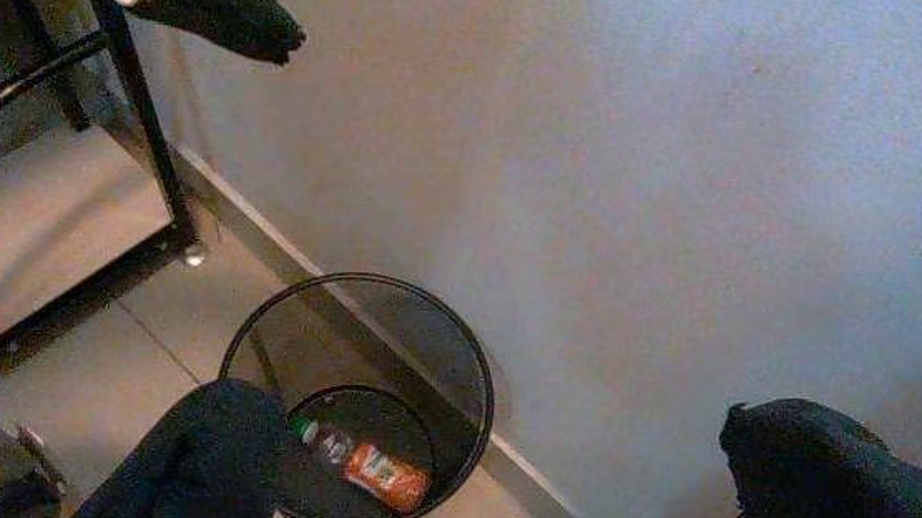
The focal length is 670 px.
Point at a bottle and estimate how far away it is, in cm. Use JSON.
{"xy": [381, 474], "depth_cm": 78.6}
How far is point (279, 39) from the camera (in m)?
0.174
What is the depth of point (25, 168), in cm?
92.3
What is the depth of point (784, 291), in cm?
38.3
